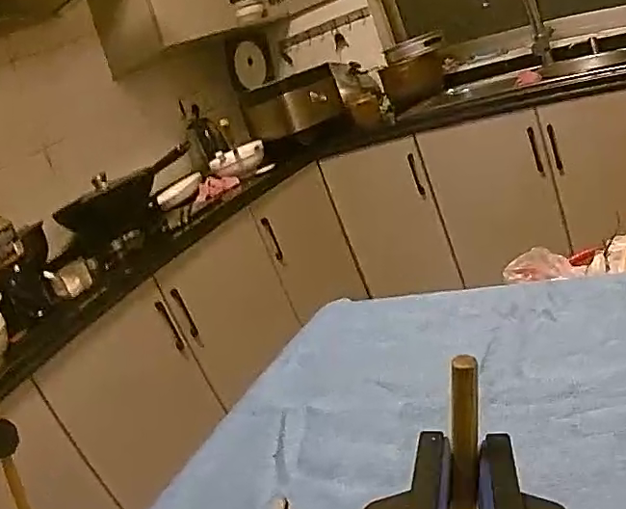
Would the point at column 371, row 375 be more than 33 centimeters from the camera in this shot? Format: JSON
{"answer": true}
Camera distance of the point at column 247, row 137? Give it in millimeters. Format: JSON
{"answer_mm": 2219}
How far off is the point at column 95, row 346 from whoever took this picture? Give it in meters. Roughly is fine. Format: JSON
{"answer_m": 1.18}
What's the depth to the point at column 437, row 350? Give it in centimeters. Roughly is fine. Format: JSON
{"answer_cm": 60}
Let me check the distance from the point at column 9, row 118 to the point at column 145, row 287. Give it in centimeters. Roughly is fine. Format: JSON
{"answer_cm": 78}
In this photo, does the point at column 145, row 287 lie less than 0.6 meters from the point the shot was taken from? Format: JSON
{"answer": false}
